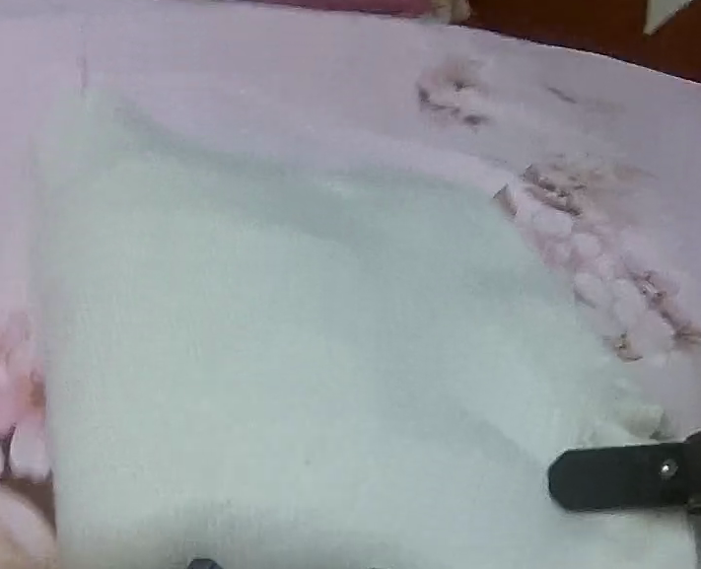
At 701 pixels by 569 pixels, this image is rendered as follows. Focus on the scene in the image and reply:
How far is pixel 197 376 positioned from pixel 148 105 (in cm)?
18.2

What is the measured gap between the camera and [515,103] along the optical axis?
1.626 ft

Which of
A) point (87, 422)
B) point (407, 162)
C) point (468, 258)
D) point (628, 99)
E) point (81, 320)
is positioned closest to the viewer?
point (87, 422)

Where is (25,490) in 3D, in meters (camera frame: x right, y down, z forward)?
(-0.082, 0.050, 0.167)

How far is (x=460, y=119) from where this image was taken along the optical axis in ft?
1.452

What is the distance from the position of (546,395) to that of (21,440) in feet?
0.547

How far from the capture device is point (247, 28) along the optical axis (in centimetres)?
44.4

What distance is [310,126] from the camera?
36.9 centimetres

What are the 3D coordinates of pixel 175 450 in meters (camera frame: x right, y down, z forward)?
(-0.045, 0.042, 0.183)

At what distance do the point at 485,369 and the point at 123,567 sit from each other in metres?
0.135

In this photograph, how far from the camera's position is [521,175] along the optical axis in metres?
0.415

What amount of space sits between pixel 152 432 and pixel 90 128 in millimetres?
166

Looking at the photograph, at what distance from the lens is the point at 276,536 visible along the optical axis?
17.1 cm

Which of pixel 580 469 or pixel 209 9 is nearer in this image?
pixel 580 469

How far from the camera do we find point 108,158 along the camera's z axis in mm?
277

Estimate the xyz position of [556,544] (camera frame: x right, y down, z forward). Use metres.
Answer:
(0.060, 0.072, 0.194)

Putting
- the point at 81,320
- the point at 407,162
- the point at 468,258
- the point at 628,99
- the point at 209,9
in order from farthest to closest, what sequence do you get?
the point at 628,99 → the point at 209,9 → the point at 407,162 → the point at 468,258 → the point at 81,320

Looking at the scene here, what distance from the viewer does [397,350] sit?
0.765 ft

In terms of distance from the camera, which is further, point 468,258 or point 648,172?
point 648,172

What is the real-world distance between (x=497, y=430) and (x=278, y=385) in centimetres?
6.9

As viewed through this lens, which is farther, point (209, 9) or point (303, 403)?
point (209, 9)

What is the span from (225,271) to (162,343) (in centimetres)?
3.7

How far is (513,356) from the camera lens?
0.822 feet
